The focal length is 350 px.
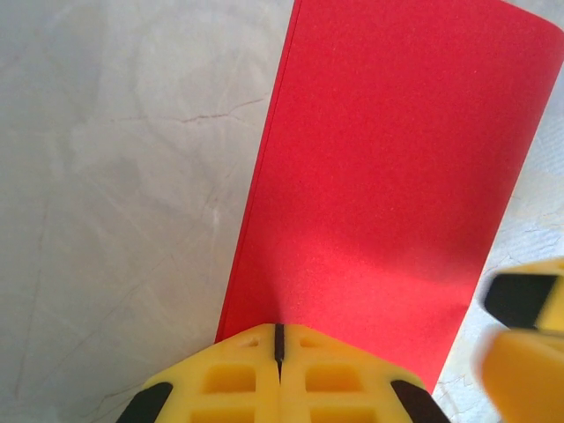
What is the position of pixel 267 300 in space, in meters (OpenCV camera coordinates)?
(-0.002, 0.022, 0.086)

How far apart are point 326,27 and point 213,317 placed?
0.067 m

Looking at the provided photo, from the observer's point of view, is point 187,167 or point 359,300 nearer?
point 187,167

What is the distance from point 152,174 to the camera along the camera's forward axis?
0.060 m

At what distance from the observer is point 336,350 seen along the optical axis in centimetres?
7.3

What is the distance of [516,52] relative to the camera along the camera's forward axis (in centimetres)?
10.4

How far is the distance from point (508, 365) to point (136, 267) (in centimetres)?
9.0

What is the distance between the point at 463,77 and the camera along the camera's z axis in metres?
0.096

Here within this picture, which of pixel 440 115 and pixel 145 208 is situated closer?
pixel 145 208

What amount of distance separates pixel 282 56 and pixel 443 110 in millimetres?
54

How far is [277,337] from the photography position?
80mm

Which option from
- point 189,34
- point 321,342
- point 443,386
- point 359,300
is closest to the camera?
point 189,34

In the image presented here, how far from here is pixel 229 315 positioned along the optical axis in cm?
8.1

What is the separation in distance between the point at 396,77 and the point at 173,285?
0.070 m

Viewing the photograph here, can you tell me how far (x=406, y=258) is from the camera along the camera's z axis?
0.108 metres

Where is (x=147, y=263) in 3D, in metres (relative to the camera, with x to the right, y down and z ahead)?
(-0.024, 0.010, 0.065)

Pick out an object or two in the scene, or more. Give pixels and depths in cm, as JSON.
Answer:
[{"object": "paper", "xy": [389, 168], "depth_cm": 9.3}]

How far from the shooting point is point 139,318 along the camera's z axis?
68 mm
